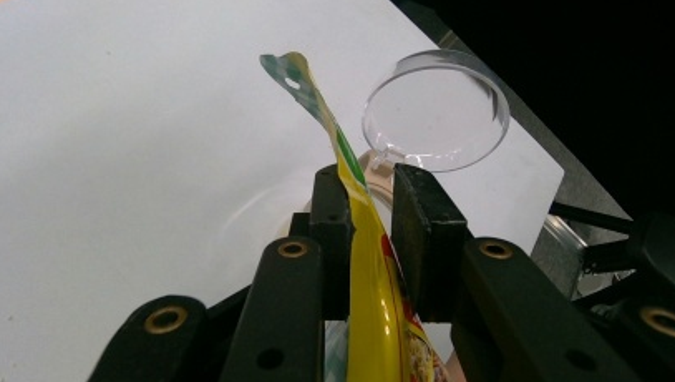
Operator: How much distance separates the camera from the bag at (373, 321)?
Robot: 0.082 meters
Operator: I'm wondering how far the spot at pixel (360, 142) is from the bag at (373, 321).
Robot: 0.290 meters
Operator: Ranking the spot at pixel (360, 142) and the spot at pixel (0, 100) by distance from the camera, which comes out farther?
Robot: The spot at pixel (360, 142)
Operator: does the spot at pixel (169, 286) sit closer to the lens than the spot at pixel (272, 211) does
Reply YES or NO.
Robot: YES
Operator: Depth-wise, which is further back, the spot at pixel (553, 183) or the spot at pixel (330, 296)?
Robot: The spot at pixel (553, 183)
